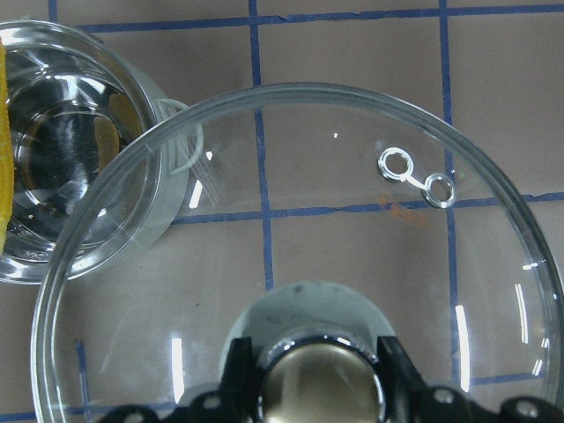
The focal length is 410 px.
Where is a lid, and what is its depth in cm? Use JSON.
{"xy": [341, 185], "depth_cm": 51.6}
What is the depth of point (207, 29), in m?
0.499
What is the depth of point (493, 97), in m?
0.516
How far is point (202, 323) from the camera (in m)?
0.521
